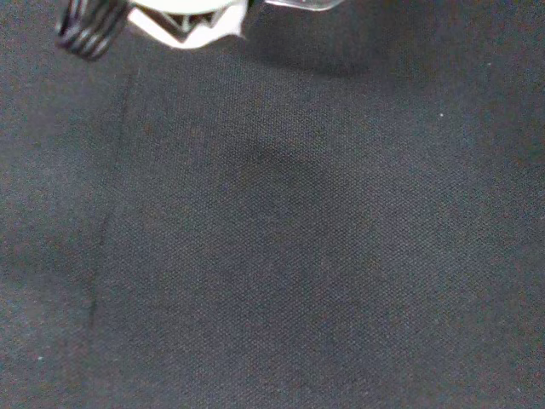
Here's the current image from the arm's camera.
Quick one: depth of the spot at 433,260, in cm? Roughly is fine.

14 cm.

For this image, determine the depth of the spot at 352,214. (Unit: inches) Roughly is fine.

6 in.

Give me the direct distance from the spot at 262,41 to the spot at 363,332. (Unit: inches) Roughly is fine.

4 in.

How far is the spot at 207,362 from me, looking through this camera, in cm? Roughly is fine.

13 cm.

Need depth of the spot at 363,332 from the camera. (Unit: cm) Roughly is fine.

14 cm.

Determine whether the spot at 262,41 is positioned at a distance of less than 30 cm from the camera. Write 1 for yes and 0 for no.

1

